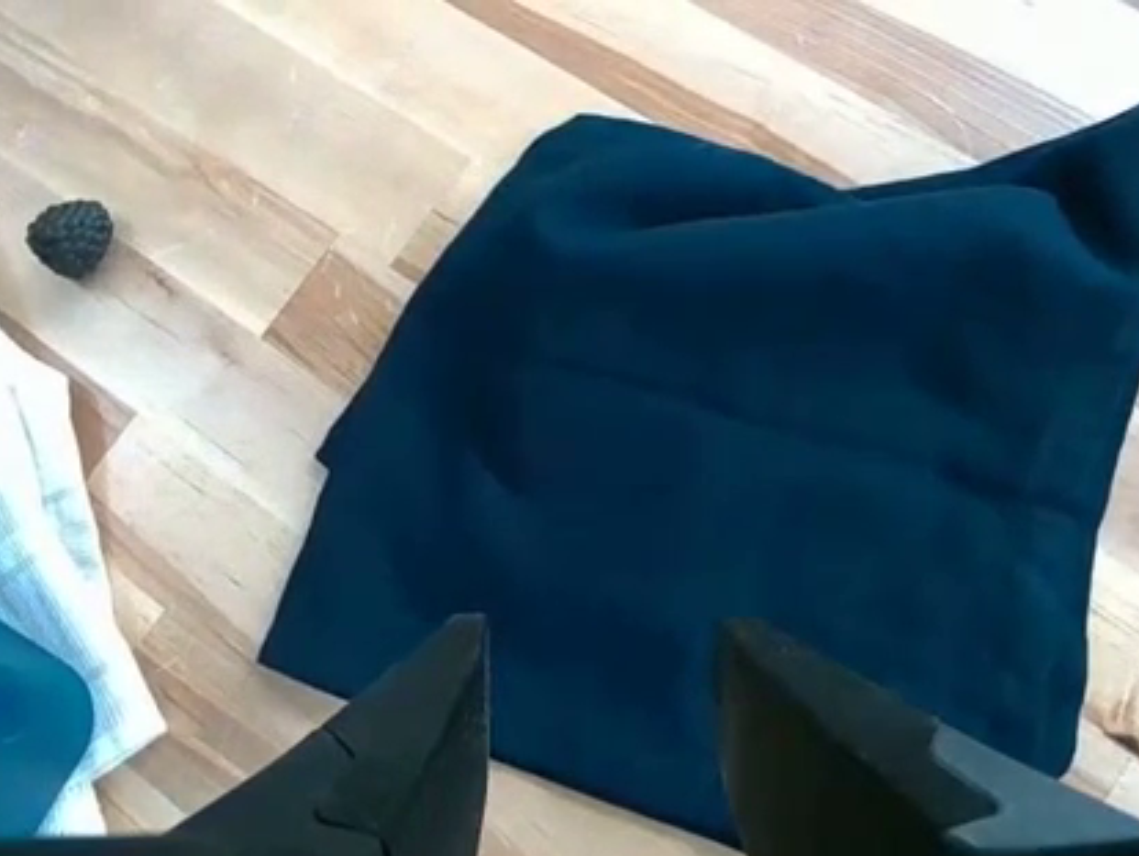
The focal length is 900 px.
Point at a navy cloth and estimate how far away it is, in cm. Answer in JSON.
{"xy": [733, 439], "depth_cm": 26.3}
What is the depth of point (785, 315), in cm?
25.4
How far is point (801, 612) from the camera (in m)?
0.259
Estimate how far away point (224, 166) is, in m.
0.310
